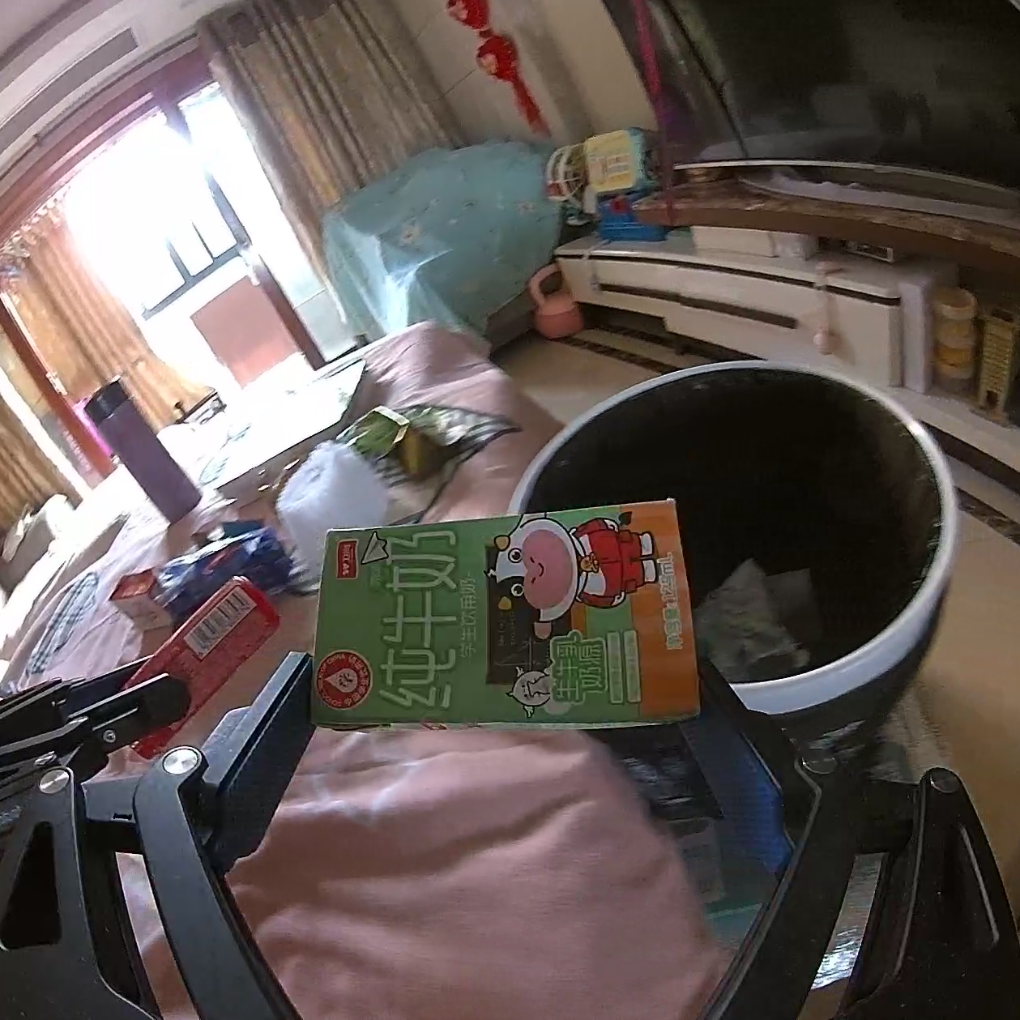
(1) The round bin at (915, 616) and the can at (211, 640): which of them is farther from the lens?
Solution: the can
(2) Check whether the green milk carton at (502, 624) measures more than 3cm from side to side. Return a boolean.
Solution: true
(3) Please estimate how far the can at (211, 640) lies from the green milk carton at (502, 624).
Solution: 14.0cm
